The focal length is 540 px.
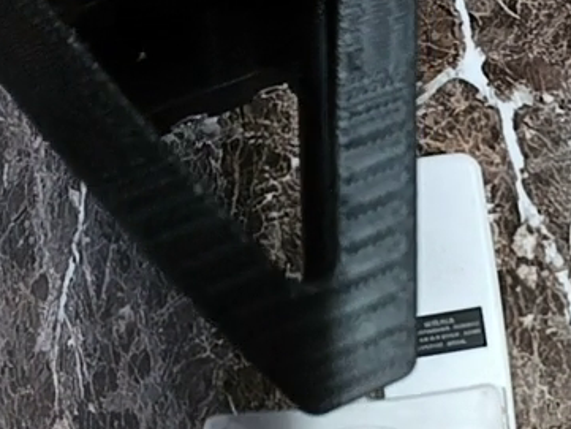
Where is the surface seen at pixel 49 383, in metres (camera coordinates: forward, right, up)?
(0.301, -0.146, -0.101)

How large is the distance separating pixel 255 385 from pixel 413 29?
224mm

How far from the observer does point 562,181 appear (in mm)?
215

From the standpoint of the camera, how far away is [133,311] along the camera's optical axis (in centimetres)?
28.3

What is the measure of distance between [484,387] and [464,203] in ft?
0.471

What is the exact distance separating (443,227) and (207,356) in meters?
0.133

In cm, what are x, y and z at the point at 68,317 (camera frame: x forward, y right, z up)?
(29.9, -12.8, -5.9)

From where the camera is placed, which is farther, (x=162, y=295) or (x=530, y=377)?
(x=162, y=295)

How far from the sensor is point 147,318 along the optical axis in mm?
279

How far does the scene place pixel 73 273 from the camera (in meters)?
0.300

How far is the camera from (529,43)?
0.739ft

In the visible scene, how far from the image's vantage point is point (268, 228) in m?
0.260

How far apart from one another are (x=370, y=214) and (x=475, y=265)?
0.541 feet

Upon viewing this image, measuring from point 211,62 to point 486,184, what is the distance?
16.1 centimetres

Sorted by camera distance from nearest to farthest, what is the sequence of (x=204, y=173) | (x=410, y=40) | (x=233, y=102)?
(x=410, y=40)
(x=233, y=102)
(x=204, y=173)

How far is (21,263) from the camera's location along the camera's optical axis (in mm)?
316

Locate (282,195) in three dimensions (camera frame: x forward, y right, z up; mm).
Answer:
(259, -1, 9)

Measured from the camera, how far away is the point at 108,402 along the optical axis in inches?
11.20

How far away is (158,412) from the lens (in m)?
0.273

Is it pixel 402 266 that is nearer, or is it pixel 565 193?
pixel 402 266

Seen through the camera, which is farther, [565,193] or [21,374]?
[21,374]

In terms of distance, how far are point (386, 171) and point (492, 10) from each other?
0.702ft

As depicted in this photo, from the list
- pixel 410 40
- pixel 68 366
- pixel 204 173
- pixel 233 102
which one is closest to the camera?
pixel 410 40
